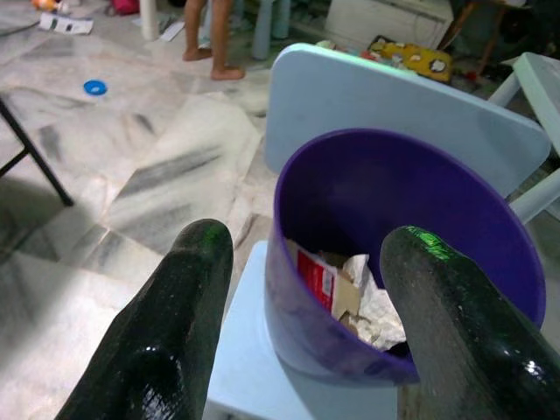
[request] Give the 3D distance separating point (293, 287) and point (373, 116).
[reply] distance from point (293, 287) to point (373, 116) is roughly 27.6 centimetres
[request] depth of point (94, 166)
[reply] Point (94, 166) appears at a camera distance of 110.0 centimetres.
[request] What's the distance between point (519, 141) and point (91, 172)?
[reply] Point (519, 141) and point (91, 172) are 108.1 centimetres apart.
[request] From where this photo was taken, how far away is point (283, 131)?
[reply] Point (283, 131) is at a depth of 52.6 centimetres.
